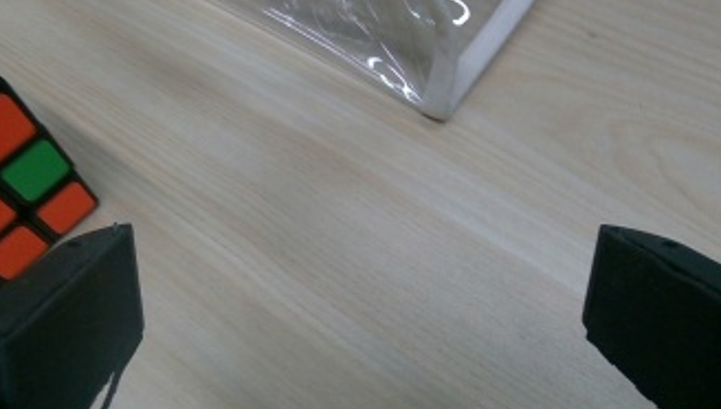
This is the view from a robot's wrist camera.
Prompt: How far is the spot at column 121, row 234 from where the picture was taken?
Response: Depth: 7.6 centimeters.

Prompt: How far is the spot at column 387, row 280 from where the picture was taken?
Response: Depth: 14.5 centimeters.

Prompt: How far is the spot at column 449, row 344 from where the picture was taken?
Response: Depth: 13.7 centimeters.

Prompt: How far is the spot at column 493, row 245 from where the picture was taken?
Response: Depth: 15.3 centimeters.

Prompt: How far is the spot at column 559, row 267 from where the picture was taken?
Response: Depth: 15.1 centimeters.

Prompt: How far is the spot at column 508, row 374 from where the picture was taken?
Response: Depth: 13.4 centimeters.

